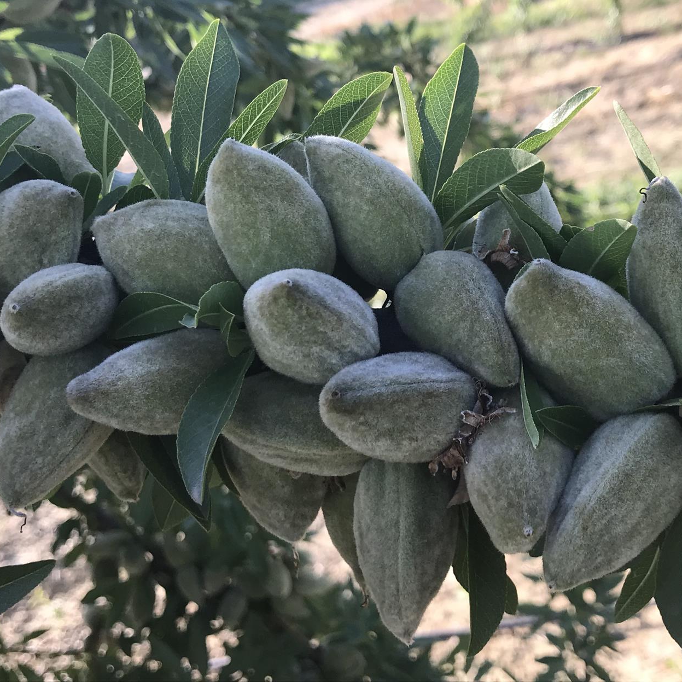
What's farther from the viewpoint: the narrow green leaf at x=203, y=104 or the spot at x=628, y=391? the narrow green leaf at x=203, y=104
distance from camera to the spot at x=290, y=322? about 24.6 cm
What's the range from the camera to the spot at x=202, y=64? about 29.6 cm
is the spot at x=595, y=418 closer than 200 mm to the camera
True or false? false
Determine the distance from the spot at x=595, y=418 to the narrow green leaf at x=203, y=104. about 11.4 cm
